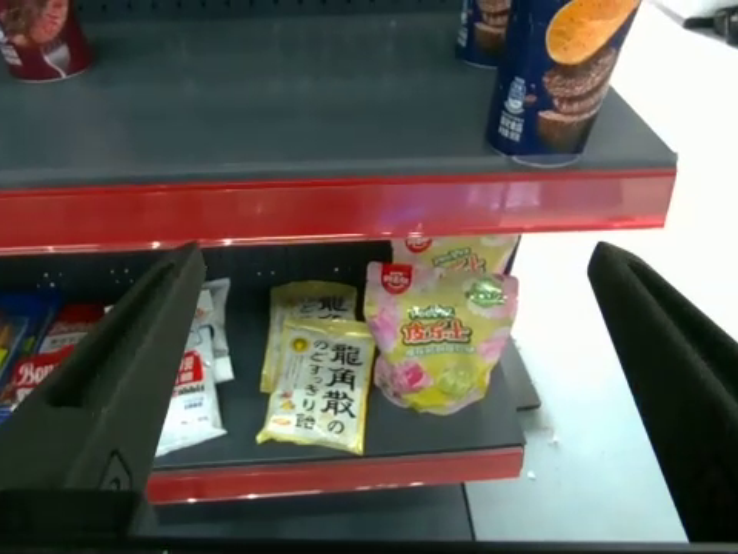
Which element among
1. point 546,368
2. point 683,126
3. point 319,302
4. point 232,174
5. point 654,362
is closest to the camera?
point 654,362

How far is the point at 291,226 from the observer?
1.018 ft

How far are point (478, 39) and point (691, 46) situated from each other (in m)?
2.775

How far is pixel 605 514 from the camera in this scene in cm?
103.9

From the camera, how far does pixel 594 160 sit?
323mm

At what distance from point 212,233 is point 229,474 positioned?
0.419m

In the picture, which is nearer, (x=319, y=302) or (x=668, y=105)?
(x=319, y=302)

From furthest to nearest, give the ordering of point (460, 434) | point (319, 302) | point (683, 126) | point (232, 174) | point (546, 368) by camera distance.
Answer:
point (683, 126), point (546, 368), point (319, 302), point (460, 434), point (232, 174)

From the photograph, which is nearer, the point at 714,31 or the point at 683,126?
the point at 683,126

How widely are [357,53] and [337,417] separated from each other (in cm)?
42.3

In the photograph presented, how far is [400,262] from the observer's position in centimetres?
60.0

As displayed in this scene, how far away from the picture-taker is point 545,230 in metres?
0.336

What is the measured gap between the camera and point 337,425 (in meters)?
0.634

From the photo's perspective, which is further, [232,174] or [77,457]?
[232,174]

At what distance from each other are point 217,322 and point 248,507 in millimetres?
427

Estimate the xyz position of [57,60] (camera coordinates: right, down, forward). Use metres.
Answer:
(-0.247, -0.172, 0.396)

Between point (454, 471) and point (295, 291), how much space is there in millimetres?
343

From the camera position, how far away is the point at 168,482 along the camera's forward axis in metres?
0.614

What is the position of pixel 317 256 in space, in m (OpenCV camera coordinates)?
(-0.079, -0.031, 0.782)

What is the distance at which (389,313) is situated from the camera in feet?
1.942

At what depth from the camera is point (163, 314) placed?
99mm

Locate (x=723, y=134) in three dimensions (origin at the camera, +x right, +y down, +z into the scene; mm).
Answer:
(1425, -572, 2066)

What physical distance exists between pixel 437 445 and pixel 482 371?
111 mm
